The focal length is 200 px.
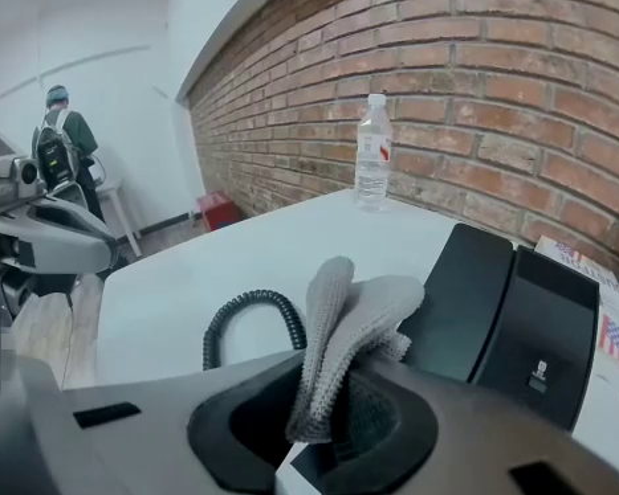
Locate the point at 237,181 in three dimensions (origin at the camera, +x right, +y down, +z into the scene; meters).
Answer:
(-0.488, -0.447, 1.293)

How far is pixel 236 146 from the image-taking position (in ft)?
3.658

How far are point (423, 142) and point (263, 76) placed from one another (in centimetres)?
73.9

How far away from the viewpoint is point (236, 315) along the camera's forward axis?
0.193 meters

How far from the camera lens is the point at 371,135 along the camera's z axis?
32.4 centimetres

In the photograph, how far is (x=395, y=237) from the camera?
322 mm

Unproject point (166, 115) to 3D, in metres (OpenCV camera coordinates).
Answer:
(-1.608, -1.471, 1.744)

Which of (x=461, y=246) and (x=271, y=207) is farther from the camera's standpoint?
(x=271, y=207)

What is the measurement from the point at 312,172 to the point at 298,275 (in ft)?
1.753

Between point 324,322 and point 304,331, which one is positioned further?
point 304,331

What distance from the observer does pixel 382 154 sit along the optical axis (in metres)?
0.334

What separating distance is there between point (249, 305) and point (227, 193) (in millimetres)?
1604

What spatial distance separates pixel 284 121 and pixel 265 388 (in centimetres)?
84.0

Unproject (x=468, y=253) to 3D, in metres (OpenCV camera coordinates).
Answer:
(0.109, 0.004, 0.115)

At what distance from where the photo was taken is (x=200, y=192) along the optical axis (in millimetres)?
2370

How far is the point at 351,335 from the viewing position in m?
0.087

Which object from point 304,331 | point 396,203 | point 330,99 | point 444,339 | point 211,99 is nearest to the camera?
point 444,339

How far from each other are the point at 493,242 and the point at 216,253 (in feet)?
1.106

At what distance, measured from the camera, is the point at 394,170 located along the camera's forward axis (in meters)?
0.449

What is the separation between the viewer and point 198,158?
2.092 meters

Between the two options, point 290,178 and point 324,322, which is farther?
point 290,178

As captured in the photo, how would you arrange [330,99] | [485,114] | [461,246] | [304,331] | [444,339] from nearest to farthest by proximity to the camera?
[444,339] < [461,246] < [304,331] < [485,114] < [330,99]

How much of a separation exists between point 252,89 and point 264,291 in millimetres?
997
